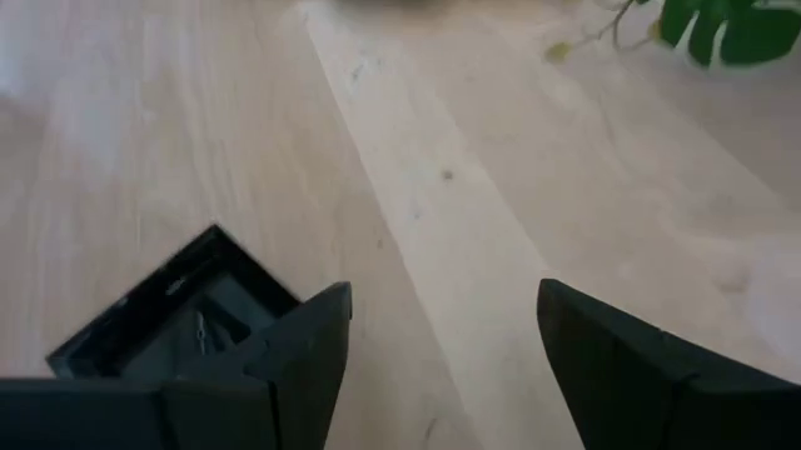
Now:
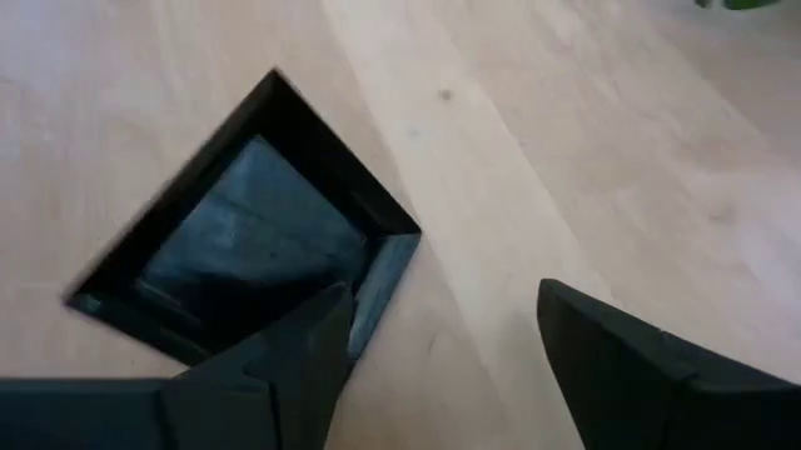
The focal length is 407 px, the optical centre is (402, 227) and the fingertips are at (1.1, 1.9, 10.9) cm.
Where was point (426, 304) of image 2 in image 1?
[426, 392]
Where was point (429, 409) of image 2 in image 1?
out of view
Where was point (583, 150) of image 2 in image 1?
[585, 224]
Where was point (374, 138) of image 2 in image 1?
[379, 223]
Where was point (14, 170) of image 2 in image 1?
[69, 267]
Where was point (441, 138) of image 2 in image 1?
[442, 219]
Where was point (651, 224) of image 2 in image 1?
[657, 299]
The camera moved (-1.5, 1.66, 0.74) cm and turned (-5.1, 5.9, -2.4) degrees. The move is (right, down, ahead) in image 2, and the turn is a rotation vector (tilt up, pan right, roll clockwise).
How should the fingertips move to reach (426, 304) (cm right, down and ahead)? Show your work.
Match in image 1: (426, 392)
Lens distortion: small
Without the rotation = (426, 392) rotated by (5.1, -5.9, 2.4) degrees = (378, 351)
Parallax in x = 378 - 426 = -48 px
Pixels from centre = 378 - 402 = -24 px
Depth = (focal length × move right - pixels from centre × move ahead) / parallax = (407 × (-1.5) - (-24) × 0.74) / (-48) = (-610.5 - (-17.76)) / (-48) = -592.74 / (-48) = 12.3 cm
Right of the camera = (x - centre x) × depth / focal length = (426 - 402) × 12.3 / 407 = 0.7 cm
Down from the camera = (y - centre y) × depth / focal length = (304 - 227) × 12.3 / 407 = 2.3 cm
Offset = (right, down, depth) - fingertips = (0.7, 2.3, 12.3) - (1.1, 1.9, 10.9) = (-0.4, 0.4, 1.4) cm
Would the fingertips close on that exact spot? maybe
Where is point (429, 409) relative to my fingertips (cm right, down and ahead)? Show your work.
Match in image 1: out of view, so can't triangulate
Depth by eye ≈ 10.9 cm
Right of the camera = (x - centre x) × depth / focal length = (429 - 402) × 10.9 / 407 = 0.7 cm
Down from the camera = (y - centre y) × depth / focal length = (409 - 227) × 10.9 / 407 = 4.9 cm
Offset = (right, down, depth) - fingertips = (0.7, 4.9, 10.9) - (1.1, 1.9, 10.9) = (-0.4, 3.0, 0.0) cm
Would the fingertips close on that exact spot? no
